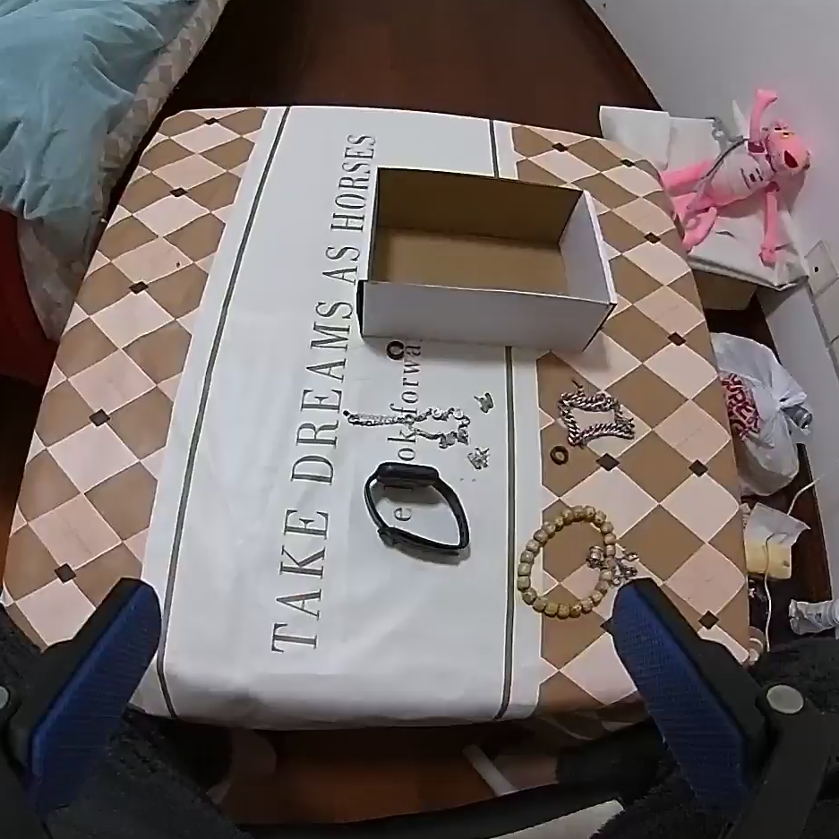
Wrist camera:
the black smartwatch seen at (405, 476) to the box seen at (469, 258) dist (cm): 21.3
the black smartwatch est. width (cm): 6.3
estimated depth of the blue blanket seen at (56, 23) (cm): 39.4
